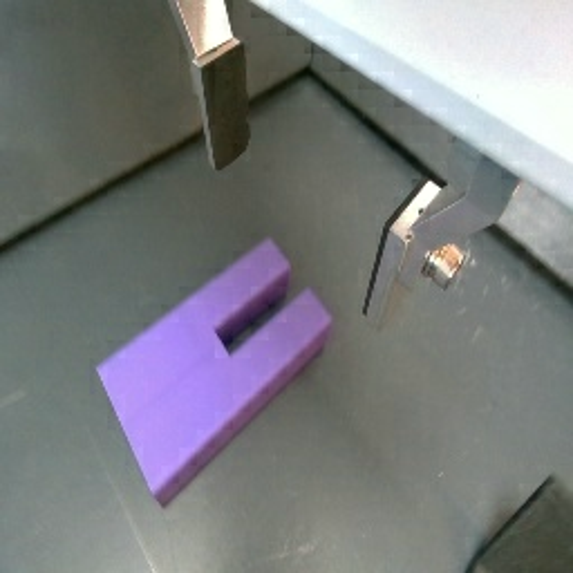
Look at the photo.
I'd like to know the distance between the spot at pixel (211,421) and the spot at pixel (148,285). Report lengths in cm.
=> 8.2 cm
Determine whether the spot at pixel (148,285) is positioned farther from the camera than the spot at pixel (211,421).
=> Yes
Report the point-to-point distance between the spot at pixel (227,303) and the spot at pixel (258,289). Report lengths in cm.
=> 1.7 cm
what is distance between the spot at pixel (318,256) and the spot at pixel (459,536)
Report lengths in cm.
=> 13.2 cm
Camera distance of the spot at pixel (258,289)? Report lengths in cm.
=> 18.2 cm
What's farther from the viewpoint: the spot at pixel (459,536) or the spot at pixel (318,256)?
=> The spot at pixel (318,256)
